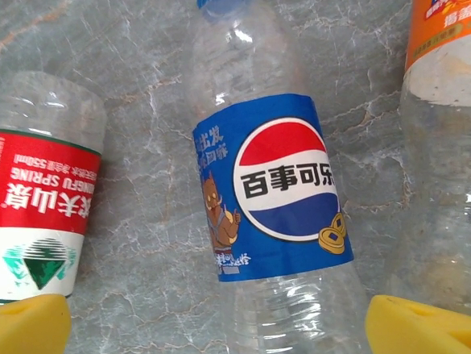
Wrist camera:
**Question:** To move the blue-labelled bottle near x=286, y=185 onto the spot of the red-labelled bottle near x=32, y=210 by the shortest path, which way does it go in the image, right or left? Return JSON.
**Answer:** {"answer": "left"}

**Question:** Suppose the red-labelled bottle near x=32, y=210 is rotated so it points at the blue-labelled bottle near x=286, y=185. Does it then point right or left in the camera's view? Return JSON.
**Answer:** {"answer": "right"}

